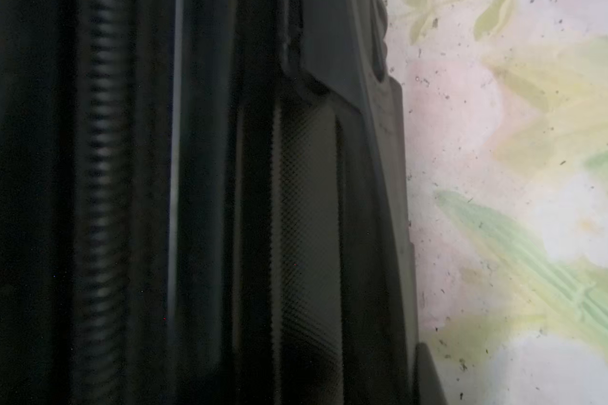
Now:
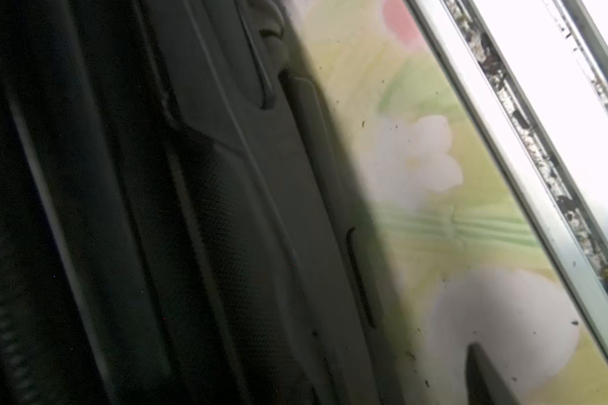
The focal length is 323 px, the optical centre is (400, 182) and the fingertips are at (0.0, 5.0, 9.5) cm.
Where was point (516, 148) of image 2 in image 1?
out of view
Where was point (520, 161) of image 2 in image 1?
out of view
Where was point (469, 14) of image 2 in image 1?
out of view
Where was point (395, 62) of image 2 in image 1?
out of view
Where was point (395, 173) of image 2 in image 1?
[563, 221]
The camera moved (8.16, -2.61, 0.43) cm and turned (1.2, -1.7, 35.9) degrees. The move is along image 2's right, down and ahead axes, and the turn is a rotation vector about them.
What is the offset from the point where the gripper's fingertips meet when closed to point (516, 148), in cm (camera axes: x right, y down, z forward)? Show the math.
In image 1: out of view, so can't triangulate
Estimated depth ~ 13.1 cm
Right of the camera = (x - centre x) * depth / focal length = (516 - 400) * 13.1 / 323 = 4.7 cm
Down from the camera = (y - centre y) * depth / focal length = (148 - 182) * 13.1 / 323 = -1.4 cm
Offset = (right, down, depth) - fingertips = (4.7, -1.4, 13.1) - (0.0, 5.0, 9.5) = (4.7, -6.4, 3.6) cm
Between the fingers? no
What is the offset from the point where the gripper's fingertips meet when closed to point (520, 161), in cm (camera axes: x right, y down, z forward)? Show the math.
In image 1: out of view, so can't triangulate
Estimated depth ~ 13.1 cm
Right of the camera = (x - centre x) * depth / focal length = (520 - 400) * 13.1 / 323 = 4.9 cm
Down from the camera = (y - centre y) * depth / focal length = (161 - 182) * 13.1 / 323 = -0.9 cm
Offset = (right, down, depth) - fingertips = (4.9, -0.9, 13.1) - (0.0, 5.0, 9.5) = (4.9, -5.9, 3.6) cm
Between the fingers? no
